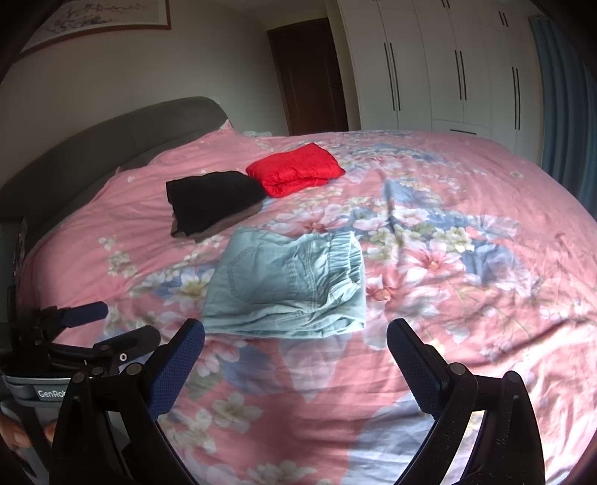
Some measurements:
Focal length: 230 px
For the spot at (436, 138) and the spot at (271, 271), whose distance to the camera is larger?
the spot at (436, 138)
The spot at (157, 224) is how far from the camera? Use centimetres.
60.0 cm
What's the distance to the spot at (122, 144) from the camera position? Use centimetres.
75.9 cm
